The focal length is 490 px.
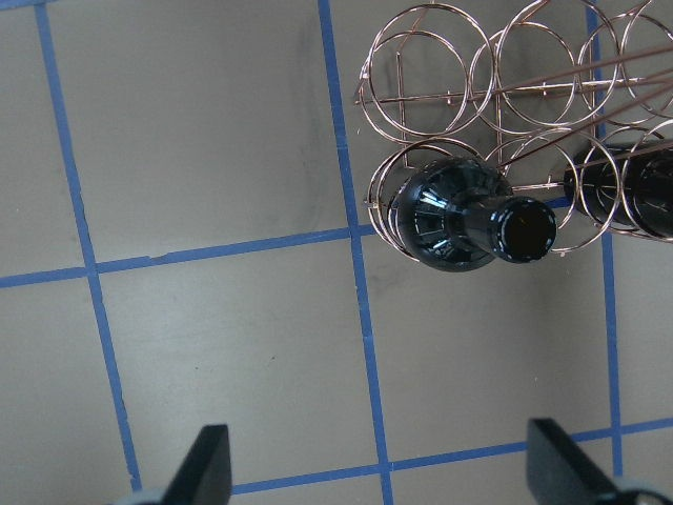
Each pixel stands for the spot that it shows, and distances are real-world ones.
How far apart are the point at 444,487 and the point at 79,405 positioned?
1.204 ft

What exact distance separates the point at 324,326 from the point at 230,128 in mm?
201

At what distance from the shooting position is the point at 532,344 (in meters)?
0.472

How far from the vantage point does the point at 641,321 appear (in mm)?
473

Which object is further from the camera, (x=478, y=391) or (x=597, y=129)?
(x=478, y=391)

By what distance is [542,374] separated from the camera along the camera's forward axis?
0.477 metres

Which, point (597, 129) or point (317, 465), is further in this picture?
point (317, 465)

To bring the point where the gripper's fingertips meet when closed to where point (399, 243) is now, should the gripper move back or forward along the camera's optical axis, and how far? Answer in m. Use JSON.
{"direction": "forward", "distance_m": 0.188}

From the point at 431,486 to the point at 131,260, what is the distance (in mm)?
367

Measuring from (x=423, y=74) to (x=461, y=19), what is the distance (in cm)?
5.7

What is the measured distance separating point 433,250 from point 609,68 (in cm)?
29.3

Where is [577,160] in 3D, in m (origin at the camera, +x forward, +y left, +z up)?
(0.435, -0.211, 0.080)

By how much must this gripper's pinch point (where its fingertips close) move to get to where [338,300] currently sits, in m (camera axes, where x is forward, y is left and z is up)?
(0.299, 0.015, 0.012)

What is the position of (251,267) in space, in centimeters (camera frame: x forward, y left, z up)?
(45.1, 8.4, -1.7)

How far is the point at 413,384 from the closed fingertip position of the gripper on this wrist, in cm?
32.7

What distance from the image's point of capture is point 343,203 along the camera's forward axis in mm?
446

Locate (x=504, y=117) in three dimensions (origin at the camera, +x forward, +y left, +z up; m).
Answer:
(0.441, -0.146, 0.120)

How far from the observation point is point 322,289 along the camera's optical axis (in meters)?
0.457

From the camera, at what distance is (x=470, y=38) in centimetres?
43.0

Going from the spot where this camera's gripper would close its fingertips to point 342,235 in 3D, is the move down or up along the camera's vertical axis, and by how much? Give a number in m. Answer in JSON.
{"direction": "up", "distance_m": 0.073}

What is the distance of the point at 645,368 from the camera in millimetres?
480

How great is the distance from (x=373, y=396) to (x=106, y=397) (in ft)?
0.840

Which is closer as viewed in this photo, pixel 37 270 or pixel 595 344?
pixel 37 270

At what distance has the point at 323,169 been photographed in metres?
0.441

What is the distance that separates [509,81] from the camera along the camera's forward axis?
0.437 metres
